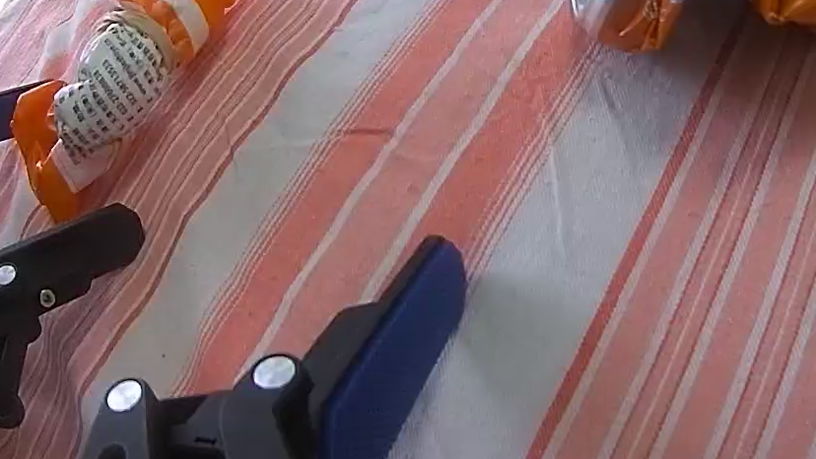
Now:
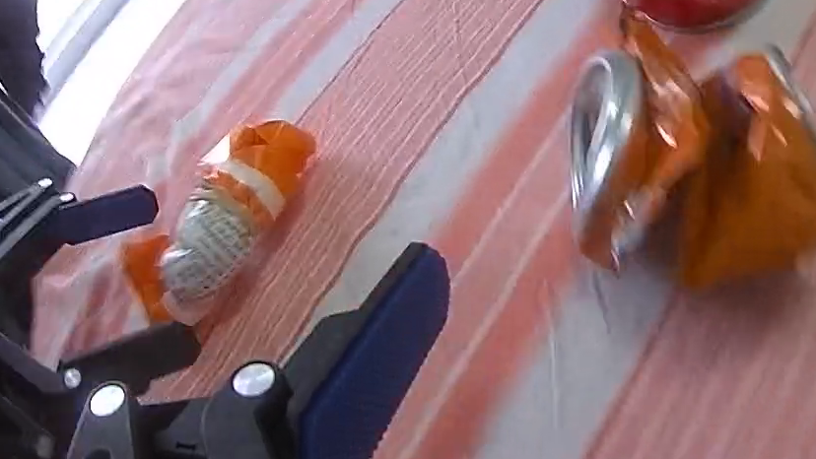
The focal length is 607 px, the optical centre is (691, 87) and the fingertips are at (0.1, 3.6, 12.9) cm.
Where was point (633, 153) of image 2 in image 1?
out of view
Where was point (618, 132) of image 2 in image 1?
out of view
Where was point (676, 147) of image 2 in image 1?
out of view
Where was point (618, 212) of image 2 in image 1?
out of view
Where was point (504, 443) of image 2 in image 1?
[492, 294]
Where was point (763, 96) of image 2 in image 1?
out of view
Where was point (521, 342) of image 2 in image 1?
[510, 164]
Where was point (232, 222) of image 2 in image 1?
[145, 45]
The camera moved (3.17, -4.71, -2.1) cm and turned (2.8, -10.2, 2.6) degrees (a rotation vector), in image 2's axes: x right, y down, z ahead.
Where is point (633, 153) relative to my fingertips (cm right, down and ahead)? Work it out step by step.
Match in image 1: out of view, so can't triangulate
Estimated depth: about 13.7 cm
Right of the camera = (x - centre x) * depth / focal length = (633 - 691) * 13.7 / 607 = -1.3 cm
Down from the camera = (y - centre y) * depth / focal length = (153 - 87) * 13.7 / 607 = 1.5 cm
From the fingertips = (right, down, depth) - fingertips = (-1.3, 1.5, 13.7) - (0.1, 3.6, 12.9) = (-1.4, -2.1, 0.8) cm
Between the fingers? no
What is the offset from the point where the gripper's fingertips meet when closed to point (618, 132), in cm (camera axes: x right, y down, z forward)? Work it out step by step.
Match in image 1: out of view, so can't triangulate
Estimated depth: about 13.8 cm
Right of the camera = (x - centre x) * depth / focal length = (618 - 691) * 13.8 / 607 = -1.7 cm
Down from the camera = (y - centre y) * depth / focal length = (132 - 87) * 13.8 / 607 = 1.0 cm
From the fingertips = (right, down, depth) - fingertips = (-1.7, 1.0, 13.8) - (0.1, 3.6, 12.9) = (-1.8, -2.6, 0.9) cm
Between the fingers? no
